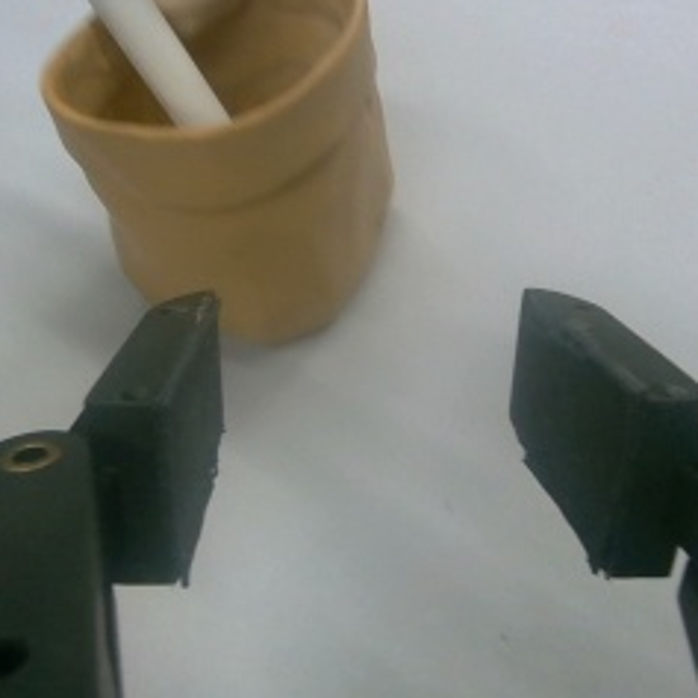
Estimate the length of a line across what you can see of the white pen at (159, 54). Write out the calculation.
True size: about 1.2 cm
Edges: (137, 70), (178, 42)
Size in the image = sqrt((178 - 137)^2 + (70 - 42)^2) = 50 px
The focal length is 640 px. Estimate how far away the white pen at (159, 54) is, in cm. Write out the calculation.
Distance = focal length * true size / size in the image = 640 * 1.2 / 50 = 15.4 cm
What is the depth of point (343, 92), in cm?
13.4
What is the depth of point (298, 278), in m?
0.160
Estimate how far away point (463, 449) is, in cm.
16.2
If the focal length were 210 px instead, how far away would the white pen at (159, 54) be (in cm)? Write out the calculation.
Distance = focal length * true size / size in the image = 210 * 1.2 / 50 = 5.0 cm
